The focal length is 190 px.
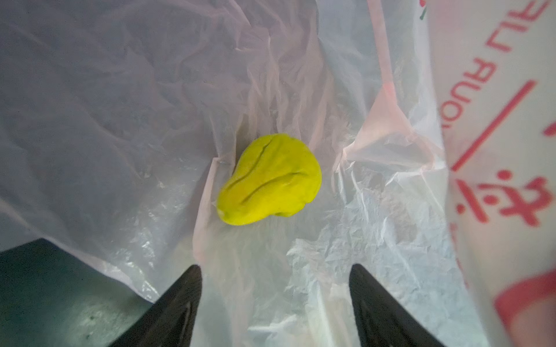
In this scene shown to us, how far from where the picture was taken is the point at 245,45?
0.526ft

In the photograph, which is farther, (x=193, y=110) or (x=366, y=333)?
(x=193, y=110)

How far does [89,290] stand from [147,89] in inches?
4.78

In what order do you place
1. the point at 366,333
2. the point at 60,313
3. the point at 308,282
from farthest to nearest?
the point at 308,282 → the point at 60,313 → the point at 366,333

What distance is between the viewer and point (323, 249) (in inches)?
7.65

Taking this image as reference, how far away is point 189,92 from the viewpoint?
139 mm

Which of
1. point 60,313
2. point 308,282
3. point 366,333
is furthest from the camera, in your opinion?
point 308,282

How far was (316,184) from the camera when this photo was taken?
158mm

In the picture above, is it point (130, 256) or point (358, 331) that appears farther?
point (130, 256)

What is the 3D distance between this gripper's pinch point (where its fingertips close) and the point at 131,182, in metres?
0.106

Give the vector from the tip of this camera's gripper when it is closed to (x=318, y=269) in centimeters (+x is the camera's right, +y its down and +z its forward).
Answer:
(4.3, 4.1, 9.5)

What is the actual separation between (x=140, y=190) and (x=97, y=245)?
1.48 inches

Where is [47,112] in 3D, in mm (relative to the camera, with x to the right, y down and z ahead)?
(-117, -27, 99)

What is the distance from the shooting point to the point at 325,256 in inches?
7.62

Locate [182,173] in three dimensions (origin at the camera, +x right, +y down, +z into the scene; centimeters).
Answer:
(-6.9, 0.3, 14.4)

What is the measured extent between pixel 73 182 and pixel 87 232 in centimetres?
2.8

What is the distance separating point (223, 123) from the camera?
15.6 centimetres

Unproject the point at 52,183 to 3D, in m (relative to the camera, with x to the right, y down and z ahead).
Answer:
(-0.119, 0.007, 0.104)

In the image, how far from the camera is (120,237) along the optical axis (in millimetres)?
125

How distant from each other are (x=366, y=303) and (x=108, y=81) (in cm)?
16.9

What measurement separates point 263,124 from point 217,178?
62 mm

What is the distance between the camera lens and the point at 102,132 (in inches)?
4.45

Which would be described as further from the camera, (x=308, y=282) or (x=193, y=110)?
(x=308, y=282)

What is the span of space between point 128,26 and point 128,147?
0.219ft

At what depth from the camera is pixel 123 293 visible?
13.1 cm

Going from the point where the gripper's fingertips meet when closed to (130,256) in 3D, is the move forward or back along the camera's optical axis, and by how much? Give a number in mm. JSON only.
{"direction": "forward", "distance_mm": 36}

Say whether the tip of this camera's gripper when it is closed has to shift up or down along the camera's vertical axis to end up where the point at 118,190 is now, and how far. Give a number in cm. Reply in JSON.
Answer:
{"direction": "up", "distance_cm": 3.8}
